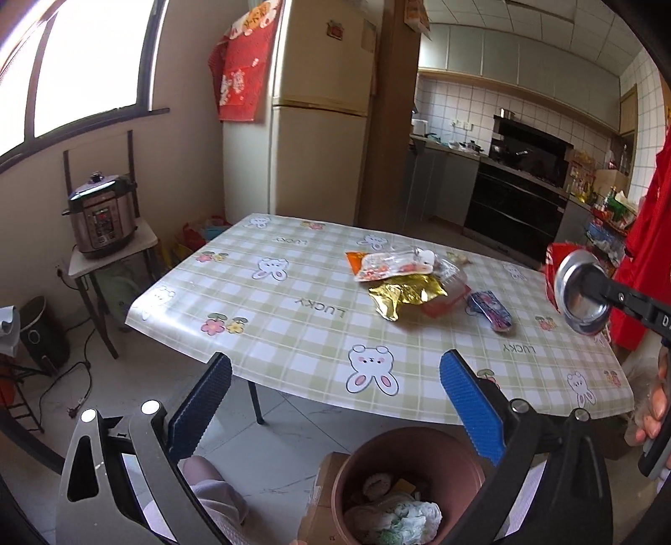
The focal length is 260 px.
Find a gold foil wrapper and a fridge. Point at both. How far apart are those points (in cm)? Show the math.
Gold foil wrapper: pixel (394, 292), depth ≈ 46.2 cm
Fridge: pixel (294, 161), depth ≈ 83.8 cm
Difference in the image plane ≈ 50.3 cm
Depth difference = 83.8 − 46.2 = 37.6 cm
Distance = √(difference in the image plane² + depth difference²) = √(50.3² + 37.6²) = 62.8 cm
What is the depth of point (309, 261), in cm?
61.2
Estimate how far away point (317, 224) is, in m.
0.82
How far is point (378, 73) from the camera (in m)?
0.88
